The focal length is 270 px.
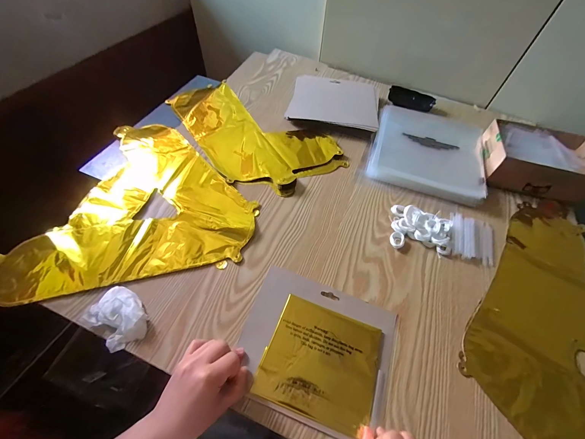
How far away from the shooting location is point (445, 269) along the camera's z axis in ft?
1.42

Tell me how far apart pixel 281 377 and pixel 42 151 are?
1.04 m

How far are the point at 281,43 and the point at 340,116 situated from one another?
0.52 m

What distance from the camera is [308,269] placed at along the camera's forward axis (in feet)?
1.38

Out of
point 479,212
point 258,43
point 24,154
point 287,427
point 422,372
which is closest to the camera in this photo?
point 287,427

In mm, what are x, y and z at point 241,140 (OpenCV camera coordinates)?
(-108, -168, 579)

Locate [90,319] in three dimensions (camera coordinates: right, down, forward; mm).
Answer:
(-266, 132, 358)

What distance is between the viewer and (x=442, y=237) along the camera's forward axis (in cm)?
44.8

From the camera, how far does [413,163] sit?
54.3cm

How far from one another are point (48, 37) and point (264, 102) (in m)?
0.65

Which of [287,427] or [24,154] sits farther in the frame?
[24,154]

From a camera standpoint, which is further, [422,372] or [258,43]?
[258,43]

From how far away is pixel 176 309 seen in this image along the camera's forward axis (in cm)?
37.7

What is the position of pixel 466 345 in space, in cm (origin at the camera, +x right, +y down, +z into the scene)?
(23.8, 17.1, 37.0)

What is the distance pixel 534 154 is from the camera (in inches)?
20.12

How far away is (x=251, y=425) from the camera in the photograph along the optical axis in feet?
1.44

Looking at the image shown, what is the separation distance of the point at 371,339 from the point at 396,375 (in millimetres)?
50

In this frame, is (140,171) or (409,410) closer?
(409,410)

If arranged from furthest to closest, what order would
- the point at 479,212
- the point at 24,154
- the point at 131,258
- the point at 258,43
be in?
the point at 258,43 > the point at 24,154 > the point at 479,212 > the point at 131,258

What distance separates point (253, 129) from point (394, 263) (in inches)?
15.95

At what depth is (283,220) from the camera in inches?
18.56

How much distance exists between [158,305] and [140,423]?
13.6 centimetres

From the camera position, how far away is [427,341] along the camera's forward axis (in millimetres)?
370
